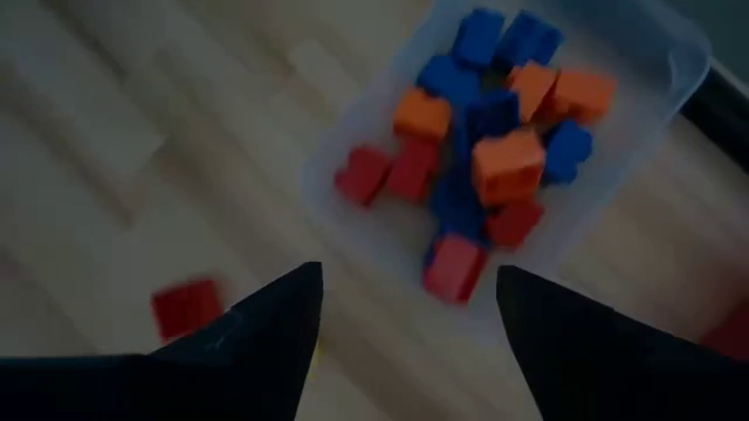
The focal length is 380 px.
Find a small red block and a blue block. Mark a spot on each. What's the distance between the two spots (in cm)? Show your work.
Small red block: pixel (513, 222), depth ~ 21.3 cm
Blue block: pixel (476, 40), depth ~ 22.0 cm
Gap across the image ~ 10.7 cm
Depth gap = 22.0 - 21.3 = 0.7 cm
Straight-line distance = sqrt(gap across the image**2 + depth gap**2) = sqrt(10.7**2 + 0.7**2) = 10.7 cm
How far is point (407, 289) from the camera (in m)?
0.248
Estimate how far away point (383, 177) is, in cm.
22.2
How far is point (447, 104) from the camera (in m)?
0.220
